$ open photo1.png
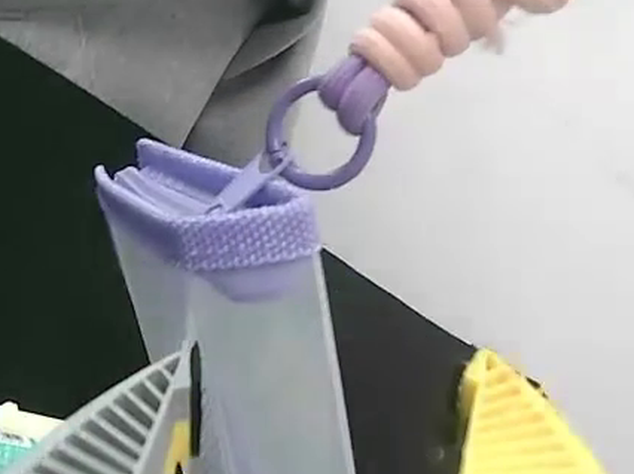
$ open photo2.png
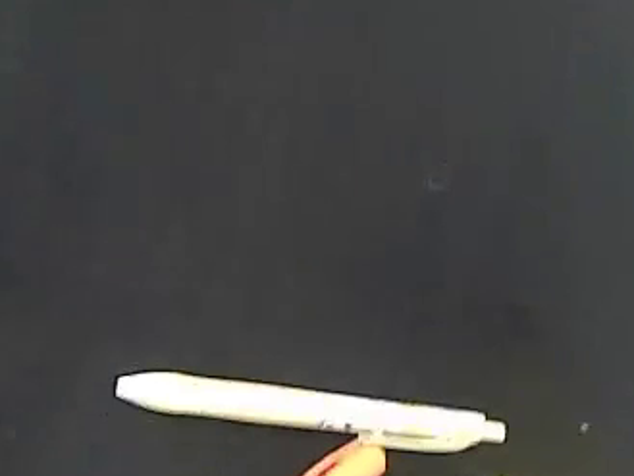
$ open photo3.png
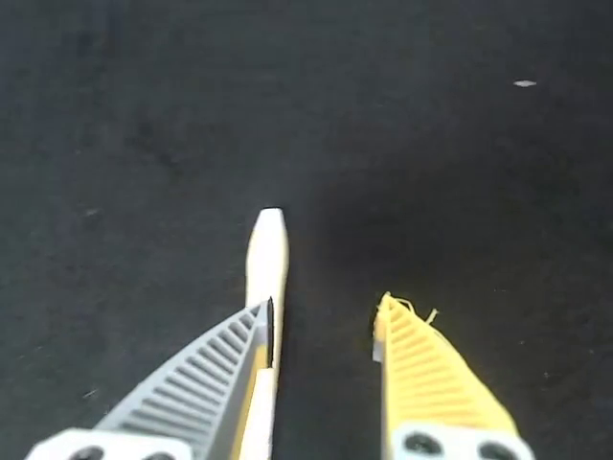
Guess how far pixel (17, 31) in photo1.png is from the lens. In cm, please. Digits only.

44.2

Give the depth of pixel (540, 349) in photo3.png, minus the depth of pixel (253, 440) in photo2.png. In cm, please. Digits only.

-13.5

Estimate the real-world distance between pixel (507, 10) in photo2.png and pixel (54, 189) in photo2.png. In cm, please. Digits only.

20.9

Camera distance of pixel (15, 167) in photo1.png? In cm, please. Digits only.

33.7

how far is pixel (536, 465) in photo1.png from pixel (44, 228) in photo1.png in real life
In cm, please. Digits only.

28.5

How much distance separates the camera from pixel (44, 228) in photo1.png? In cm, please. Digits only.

32.6

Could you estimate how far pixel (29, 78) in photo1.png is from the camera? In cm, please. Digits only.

39.6

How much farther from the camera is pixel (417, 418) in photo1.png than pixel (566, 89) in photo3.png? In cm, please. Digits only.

38.0

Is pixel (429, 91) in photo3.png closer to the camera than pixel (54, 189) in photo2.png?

yes

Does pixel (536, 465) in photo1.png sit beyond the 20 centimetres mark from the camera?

no

